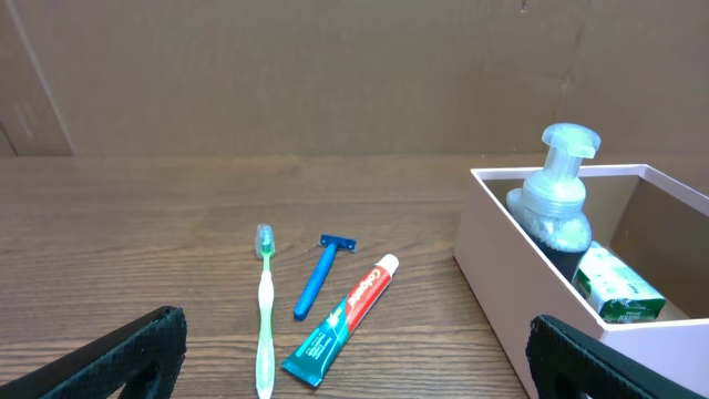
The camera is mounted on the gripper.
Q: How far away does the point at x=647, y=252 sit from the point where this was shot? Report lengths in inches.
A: The depth of the point at x=647, y=252 is 14 in.
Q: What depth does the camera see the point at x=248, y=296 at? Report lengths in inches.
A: The z-distance from the camera to the point at x=248, y=296 is 13 in.
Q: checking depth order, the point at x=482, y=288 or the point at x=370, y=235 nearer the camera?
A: Comparing the point at x=482, y=288 with the point at x=370, y=235, the nearer to the camera is the point at x=482, y=288.
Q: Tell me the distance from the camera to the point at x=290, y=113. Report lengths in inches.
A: The point at x=290, y=113 is at a depth of 22 in.
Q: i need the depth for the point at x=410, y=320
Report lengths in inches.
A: The camera depth at the point at x=410, y=320 is 12 in.
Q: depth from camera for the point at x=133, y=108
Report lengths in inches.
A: The camera sees the point at x=133, y=108 at a depth of 22 in.
